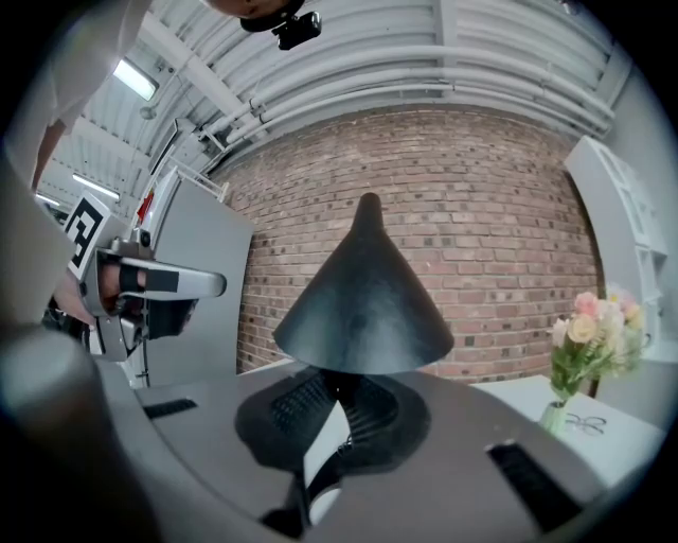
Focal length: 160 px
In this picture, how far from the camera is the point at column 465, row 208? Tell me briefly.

About 0.611 metres from the camera.

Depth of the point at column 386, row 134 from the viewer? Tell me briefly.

Roughly 0.840 metres.

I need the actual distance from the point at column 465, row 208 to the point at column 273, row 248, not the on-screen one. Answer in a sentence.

I get 1.043 metres.

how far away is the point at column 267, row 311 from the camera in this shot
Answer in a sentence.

It's 0.840 metres away.

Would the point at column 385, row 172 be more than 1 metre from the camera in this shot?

no

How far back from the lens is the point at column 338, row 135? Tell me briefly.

About 0.969 metres.

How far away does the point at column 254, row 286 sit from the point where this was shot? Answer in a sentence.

Its depth is about 0.907 metres.

